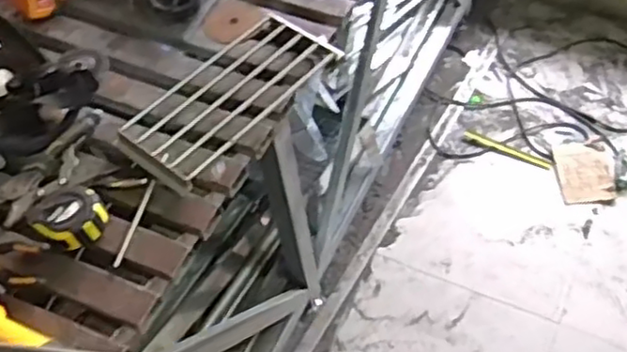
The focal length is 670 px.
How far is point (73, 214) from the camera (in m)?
0.897
